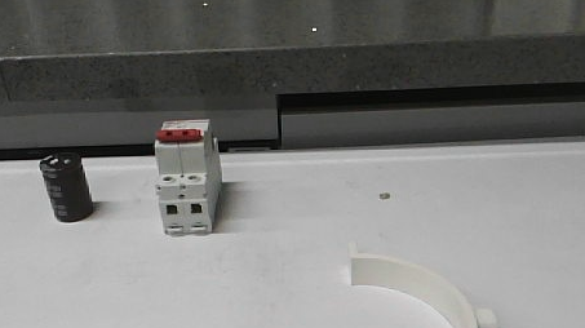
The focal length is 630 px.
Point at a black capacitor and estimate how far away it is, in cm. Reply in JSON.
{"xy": [66, 184], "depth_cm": 47.2}
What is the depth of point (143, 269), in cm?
43.2
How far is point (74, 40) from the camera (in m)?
0.558
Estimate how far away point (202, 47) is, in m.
0.524
